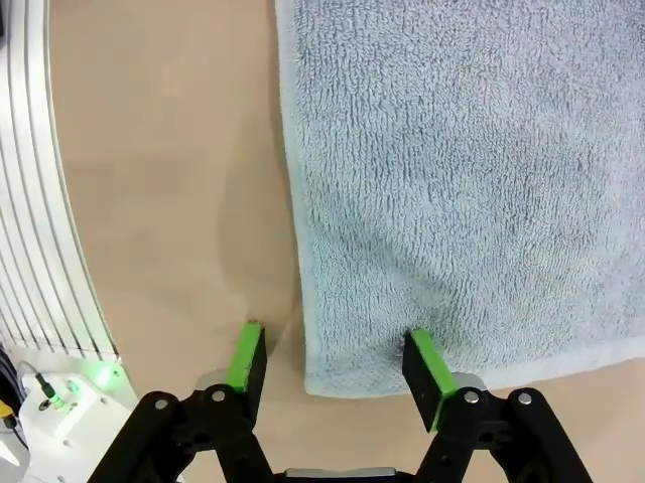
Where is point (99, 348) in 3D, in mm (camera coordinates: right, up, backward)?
(-254, -114, -346)

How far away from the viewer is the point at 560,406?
0.531 feet

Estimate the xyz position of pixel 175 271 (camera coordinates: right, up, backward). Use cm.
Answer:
(-6.0, -0.9, -13.9)

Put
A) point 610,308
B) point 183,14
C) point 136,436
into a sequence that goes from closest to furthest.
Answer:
point 136,436, point 183,14, point 610,308

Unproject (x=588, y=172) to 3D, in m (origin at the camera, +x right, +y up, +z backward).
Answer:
(0.100, 0.029, -0.112)

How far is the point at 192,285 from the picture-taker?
141 millimetres

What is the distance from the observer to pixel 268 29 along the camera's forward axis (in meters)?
0.102

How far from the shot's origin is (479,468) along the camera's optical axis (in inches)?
7.51

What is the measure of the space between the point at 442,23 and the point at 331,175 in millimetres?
64

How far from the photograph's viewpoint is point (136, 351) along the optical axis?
0.159 meters

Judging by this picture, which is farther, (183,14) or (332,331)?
(332,331)

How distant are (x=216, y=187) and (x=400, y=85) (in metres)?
0.072

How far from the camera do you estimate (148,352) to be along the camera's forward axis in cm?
15.9

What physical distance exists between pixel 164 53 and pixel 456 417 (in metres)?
0.146

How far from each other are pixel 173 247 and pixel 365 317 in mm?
80

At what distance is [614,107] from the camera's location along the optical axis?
10.0 centimetres

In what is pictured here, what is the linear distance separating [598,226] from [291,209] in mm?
124

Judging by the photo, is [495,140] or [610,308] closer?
[495,140]

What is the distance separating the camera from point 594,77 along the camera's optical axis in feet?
0.319

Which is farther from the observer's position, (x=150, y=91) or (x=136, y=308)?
(x=136, y=308)

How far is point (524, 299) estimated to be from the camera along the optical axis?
135mm

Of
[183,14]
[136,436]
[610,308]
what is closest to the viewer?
[136,436]

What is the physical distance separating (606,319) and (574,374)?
36 mm
